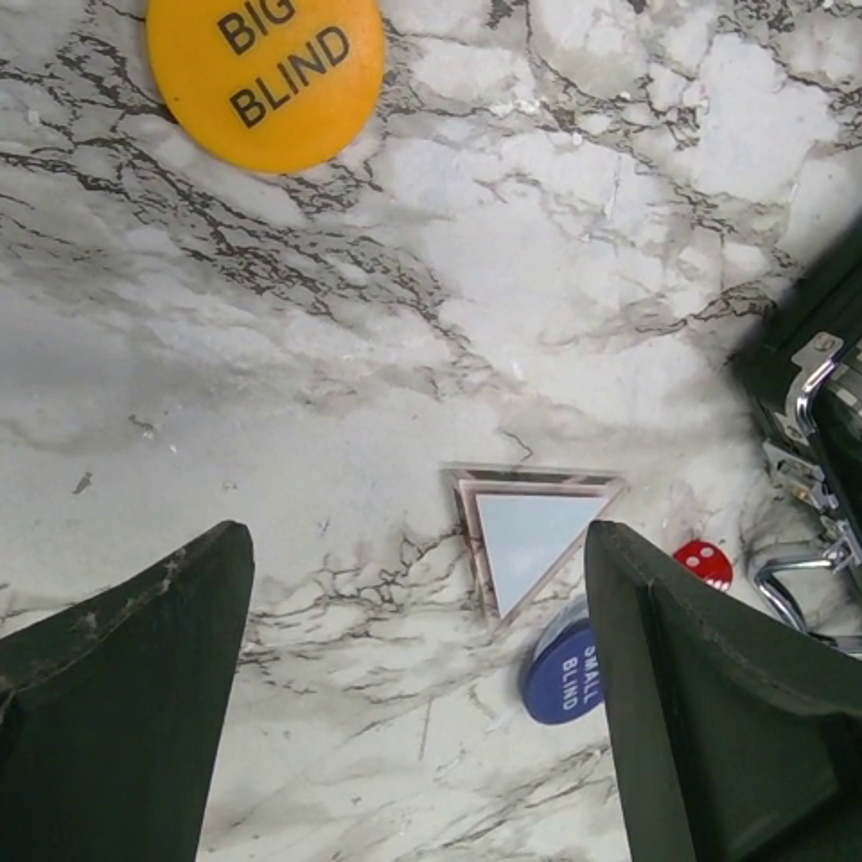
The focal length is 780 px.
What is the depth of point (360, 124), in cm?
17.0
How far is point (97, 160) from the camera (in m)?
0.154
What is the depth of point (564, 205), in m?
0.211
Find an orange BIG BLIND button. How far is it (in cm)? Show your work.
Position in the image: (270, 63)
Opposite edges: (158, 86), (379, 86)
Size in the image = 379 - 158 = 221 px
Physical size ~ 4.5 cm
Distance from the camera = focal length * physical size / size in the image = 780 * 4.5 / 221 = 15.9 cm
